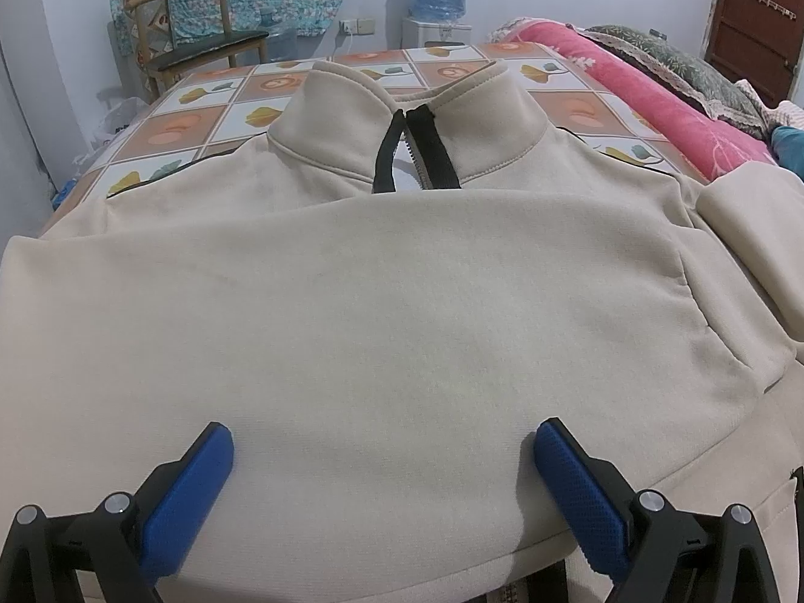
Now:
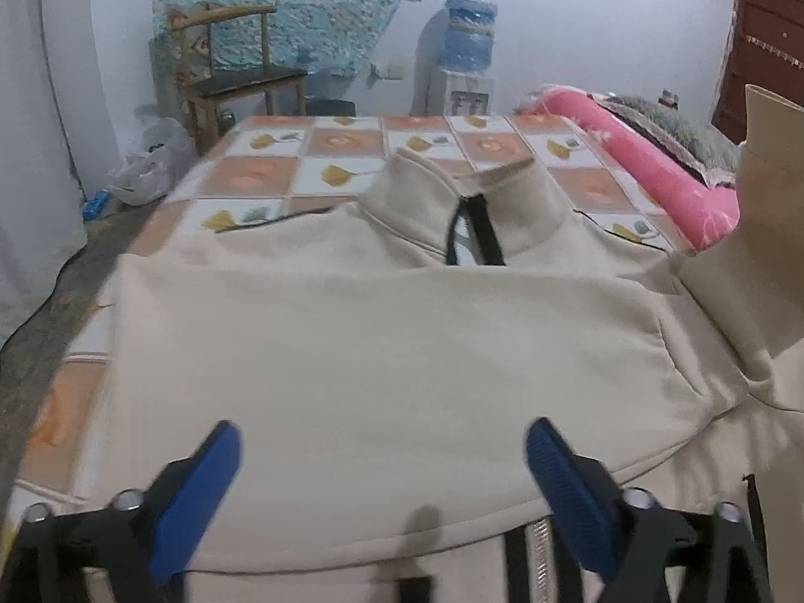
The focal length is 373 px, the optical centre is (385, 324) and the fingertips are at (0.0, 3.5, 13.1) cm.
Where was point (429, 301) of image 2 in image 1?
[350, 242]
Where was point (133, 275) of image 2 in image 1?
[14, 258]
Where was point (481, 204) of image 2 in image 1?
[426, 118]
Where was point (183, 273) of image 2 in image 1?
[63, 247]
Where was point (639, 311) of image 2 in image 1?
[654, 246]
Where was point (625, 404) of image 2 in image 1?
[648, 380]
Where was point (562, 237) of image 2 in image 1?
[540, 155]
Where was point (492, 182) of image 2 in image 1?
[442, 92]
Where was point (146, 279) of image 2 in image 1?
[26, 260]
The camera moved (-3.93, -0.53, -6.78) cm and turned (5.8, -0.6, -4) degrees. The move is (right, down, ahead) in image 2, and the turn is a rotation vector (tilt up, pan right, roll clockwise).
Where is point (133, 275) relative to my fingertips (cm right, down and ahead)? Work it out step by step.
Same point in image 1: (14, 258)
Lens distortion: too large to triangulate
Estimated depth: about 20.4 cm
Right of the camera: about -16.6 cm
Down from the camera: about -3.2 cm
From the fingertips = (right, down, depth) - fingertips = (-16.6, -3.2, 20.4) - (0.0, 3.5, 13.1) = (-16.6, -6.7, 7.3) cm
Between the fingers? no
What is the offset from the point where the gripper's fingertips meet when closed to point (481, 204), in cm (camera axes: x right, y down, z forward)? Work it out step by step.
Same point in image 1: (426, 118)
Lens distortion: large, but it has little effect on this depth
Corrected for the turn = (426, 118) rotated by (-5.8, 0.6, 4) degrees = (440, 168)
Disparity in x = 440 - 481 = -41 px
Pixels from centre = 440 - 385 = 55 px
Depth = (focal length * move right - pixels from centre * move ahead) / disparity = (373 * (-3.93) - 55 * (-6.78)) / (-41) = (-1465.89 - (-372.9)) / (-41) = -1092.99 / (-41) = 26.7 cm
Right of the camera: about 7.3 cm
Down from the camera: about -9.2 cm
From the fingertips = (right, down, depth) - fingertips = (7.3, -9.2, 26.7) - (0.0, 3.5, 13.1) = (7.3, -12.7, 13.6) cm
Between the fingers? no
